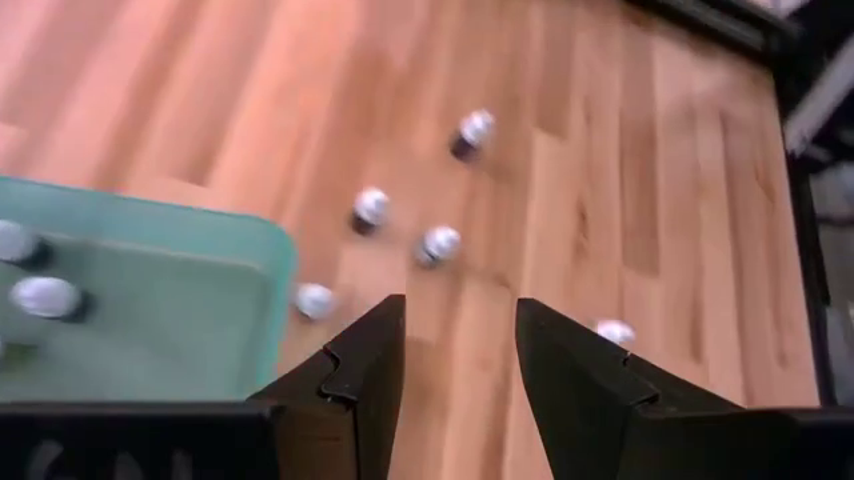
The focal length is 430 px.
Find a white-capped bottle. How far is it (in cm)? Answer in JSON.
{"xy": [437, 248], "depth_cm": 26.7}
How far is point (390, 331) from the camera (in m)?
0.084
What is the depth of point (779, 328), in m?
0.403
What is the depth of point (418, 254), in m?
0.298
